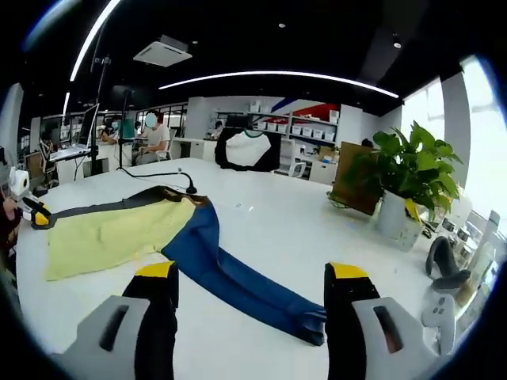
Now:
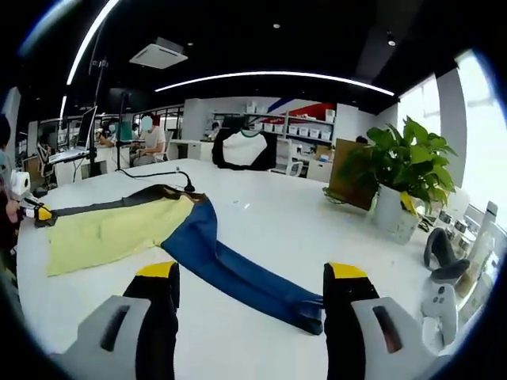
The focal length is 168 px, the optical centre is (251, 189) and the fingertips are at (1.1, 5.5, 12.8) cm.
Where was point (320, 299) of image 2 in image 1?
[322, 309]
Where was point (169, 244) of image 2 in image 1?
[169, 249]
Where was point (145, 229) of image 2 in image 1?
[146, 232]
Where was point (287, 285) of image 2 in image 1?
[291, 295]
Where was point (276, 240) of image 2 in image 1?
[279, 246]
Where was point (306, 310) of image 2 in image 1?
[308, 322]
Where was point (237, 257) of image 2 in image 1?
[239, 265]
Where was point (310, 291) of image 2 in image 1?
[313, 302]
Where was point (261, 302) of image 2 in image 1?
[263, 313]
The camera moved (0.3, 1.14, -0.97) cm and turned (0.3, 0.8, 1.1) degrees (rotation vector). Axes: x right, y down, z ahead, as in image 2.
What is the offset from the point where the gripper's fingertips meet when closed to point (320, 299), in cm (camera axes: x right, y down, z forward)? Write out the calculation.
Match in image 1: (322, 309)
Lens distortion: too large to triangulate
Estimated depth ≈ 17.5 cm
Right of the camera ≈ 9.3 cm
Down from the camera ≈ 14.7 cm
Offset = (right, down, depth) - fingertips = (9.3, 14.7, 17.5) - (1.1, 5.5, 12.8) = (8.2, 9.2, 4.7) cm
Between the fingers? no
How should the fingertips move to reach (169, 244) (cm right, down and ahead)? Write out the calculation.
Match in image 1: (169, 249)
Lens distortion: too large to triangulate
Estimated depth ≈ 25.3 cm
Right of the camera ≈ -14.3 cm
Down from the camera ≈ 9.5 cm
Offset = (right, down, depth) - fingertips = (-14.3, 9.5, 25.3) - (1.1, 5.5, 12.8) = (-15.4, 4.0, 12.5) cm
Between the fingers? no
